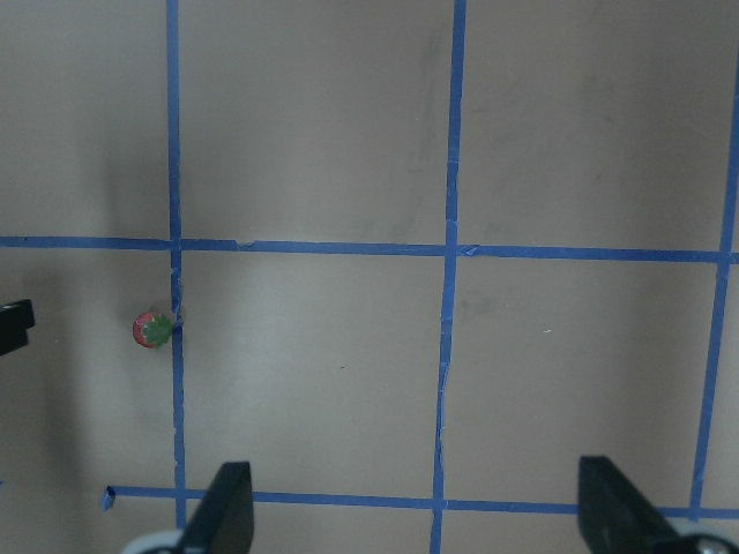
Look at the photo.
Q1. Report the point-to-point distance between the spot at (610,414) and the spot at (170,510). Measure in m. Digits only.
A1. 0.418

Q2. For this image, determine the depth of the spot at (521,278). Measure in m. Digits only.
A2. 0.468

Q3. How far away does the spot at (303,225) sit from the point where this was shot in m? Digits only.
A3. 0.469

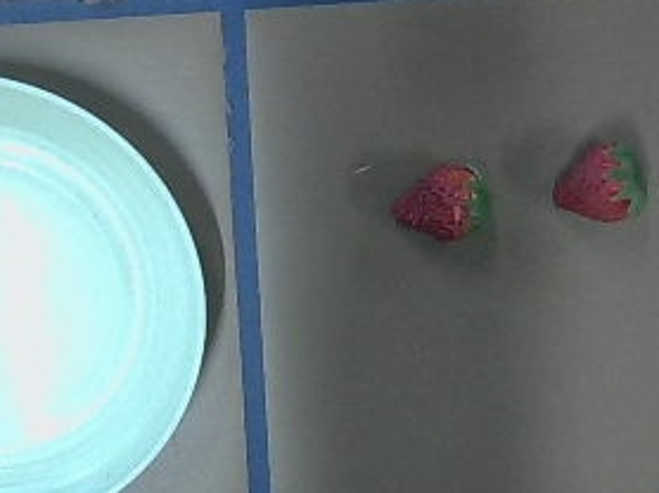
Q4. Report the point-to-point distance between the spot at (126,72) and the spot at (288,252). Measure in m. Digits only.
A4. 0.101

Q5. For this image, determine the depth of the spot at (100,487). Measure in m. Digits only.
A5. 0.471

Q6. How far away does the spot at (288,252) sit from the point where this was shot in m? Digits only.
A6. 0.470

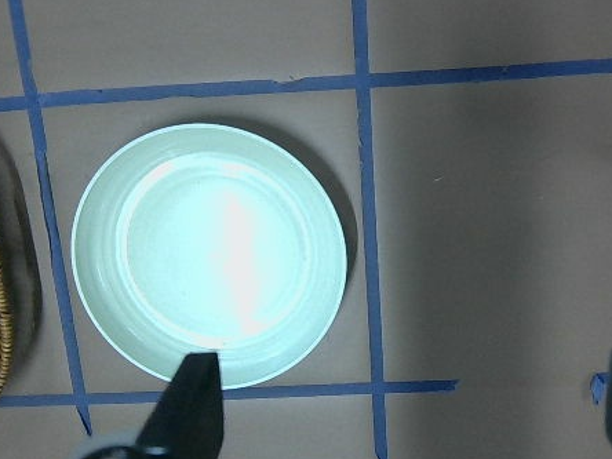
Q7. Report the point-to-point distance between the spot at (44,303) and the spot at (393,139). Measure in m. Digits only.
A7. 0.295

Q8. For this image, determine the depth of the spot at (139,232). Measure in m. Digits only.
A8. 0.487

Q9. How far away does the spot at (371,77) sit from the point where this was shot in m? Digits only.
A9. 0.445

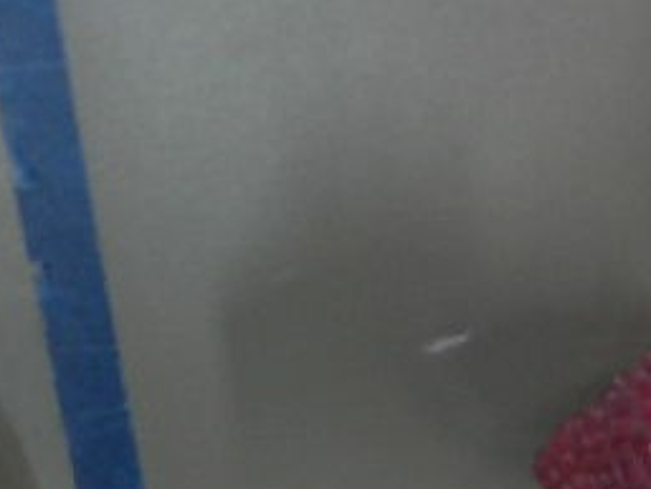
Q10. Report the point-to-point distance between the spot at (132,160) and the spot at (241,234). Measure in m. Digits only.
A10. 0.017

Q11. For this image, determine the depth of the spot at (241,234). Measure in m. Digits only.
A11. 0.161

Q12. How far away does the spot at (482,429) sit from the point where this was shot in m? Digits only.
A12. 0.167

